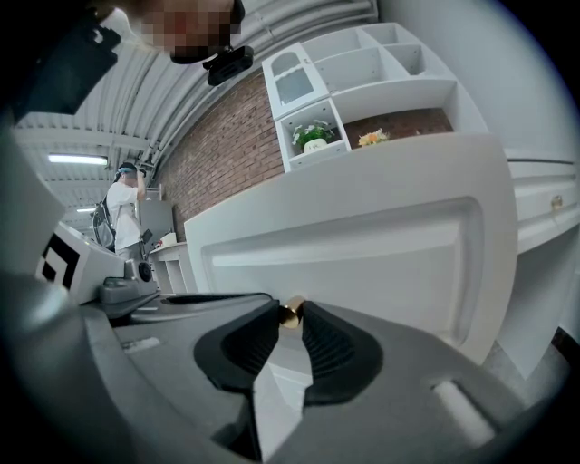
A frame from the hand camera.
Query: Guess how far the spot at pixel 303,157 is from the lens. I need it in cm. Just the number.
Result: 55.2
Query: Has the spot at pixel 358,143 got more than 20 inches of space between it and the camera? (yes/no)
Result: yes
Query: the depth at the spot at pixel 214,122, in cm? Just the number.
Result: 123.8
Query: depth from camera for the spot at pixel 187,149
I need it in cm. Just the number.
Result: 153.3
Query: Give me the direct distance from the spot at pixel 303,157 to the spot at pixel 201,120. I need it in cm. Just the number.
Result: 193.0
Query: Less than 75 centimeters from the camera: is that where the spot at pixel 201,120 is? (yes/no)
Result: no
